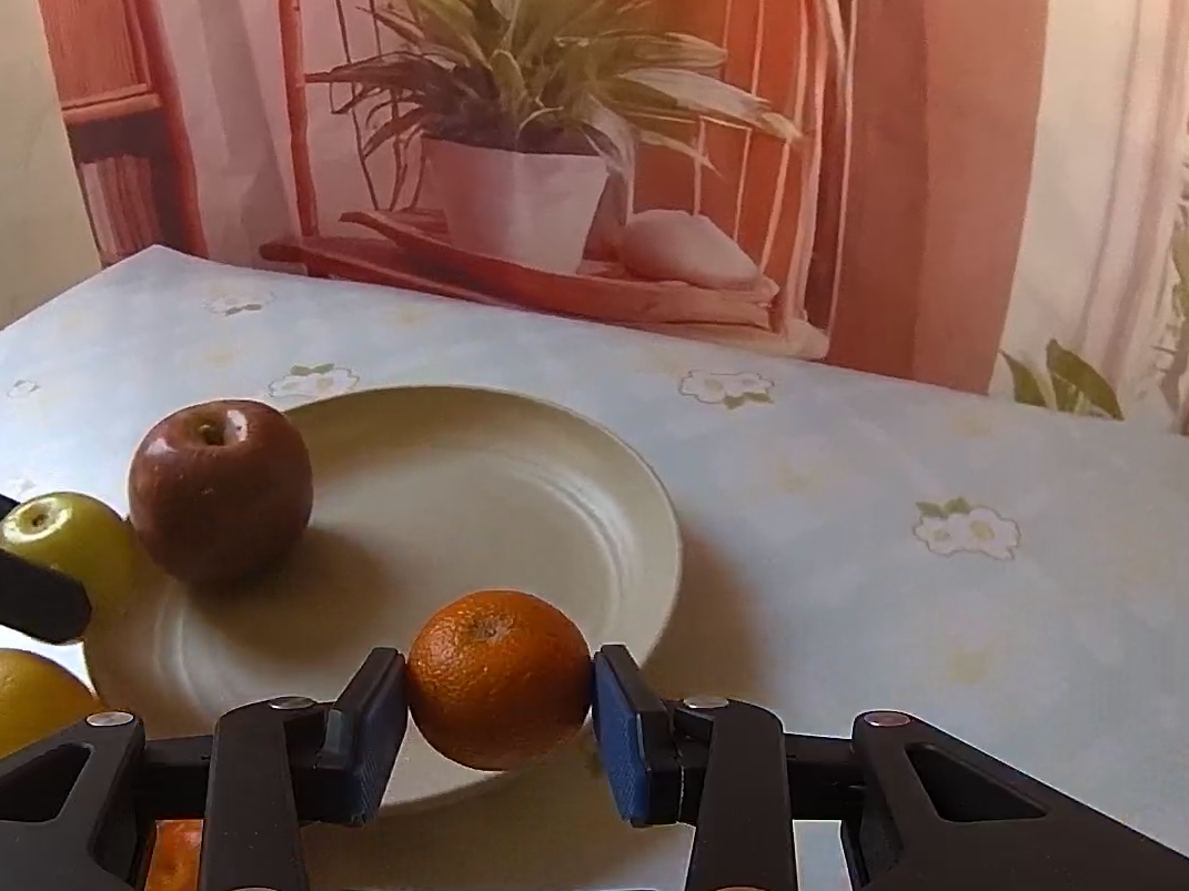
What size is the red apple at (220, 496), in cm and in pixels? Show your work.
True size ≈ 6.6 cm
Edge pixels: (215, 400), (226, 591)
Size in pixels = √((226 − 215)² + (591 − 400)²) = 191 px
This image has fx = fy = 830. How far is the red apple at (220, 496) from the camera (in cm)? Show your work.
Distance = focal length × true size ÷ size in pixels = 830 × 6.6 ÷ 191 = 28.7 cm
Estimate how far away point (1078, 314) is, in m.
0.402
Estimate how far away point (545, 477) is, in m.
0.314
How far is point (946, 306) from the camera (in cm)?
44.5
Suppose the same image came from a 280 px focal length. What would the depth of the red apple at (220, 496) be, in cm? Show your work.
Distance = focal length × true size ÷ size in pixels = 280 × 6.6 ÷ 191 = 9.7 cm
